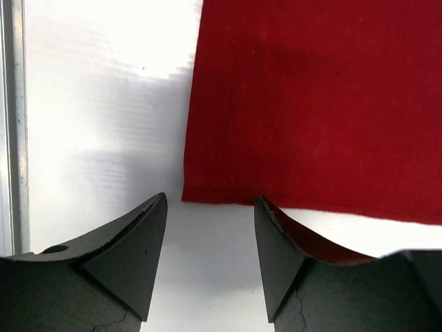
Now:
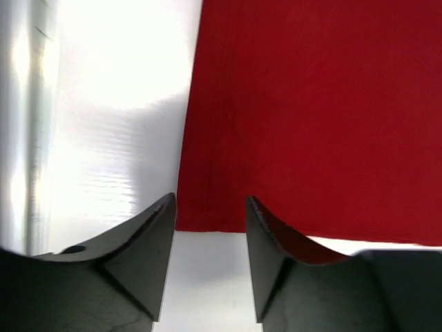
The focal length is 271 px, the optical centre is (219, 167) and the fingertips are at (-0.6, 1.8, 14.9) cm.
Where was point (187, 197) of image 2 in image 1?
[197, 162]
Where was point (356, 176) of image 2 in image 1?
[413, 141]
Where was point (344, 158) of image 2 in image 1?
[400, 116]
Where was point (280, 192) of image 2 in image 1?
[314, 158]
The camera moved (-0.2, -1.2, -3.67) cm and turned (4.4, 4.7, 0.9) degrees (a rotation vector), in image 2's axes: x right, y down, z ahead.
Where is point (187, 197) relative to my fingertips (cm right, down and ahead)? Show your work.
Match in image 1: (197, 162)
Lens distortion: small
With the camera's turn undone = (197, 162) rotated by (-4.4, -4.7, -0.9) degrees = (174, 183)
Disparity in y = 183 − 197 = -14 px
Pixels from centre = 183 − 167 = 16 px
Depth = (focal length × move down − pixels from centre × move ahead) / disparity = (271 × (-1.2) − 16 × (-3.67)) / (-14) = (-325.2 − (-58.72)) / (-14) = -266.48 / (-14) = 19.0 cm
Right of the camera = (x − centre x) × depth / focal length = (187 − 219) × 19.0 / 271 = -2.2 cm
Down from the camera = (y − centre y) × depth / focal length = (197 − 167) × 19.0 / 271 = 2.1 cm
From the fingertips = (right, down, depth) − fingertips = (-2.2, 2.1, 19.0) − (-0.6, 1.8, 14.9) = (-1.6, 0.3, 4.1) cm
If I closed now, would that point be between the fingertips? no
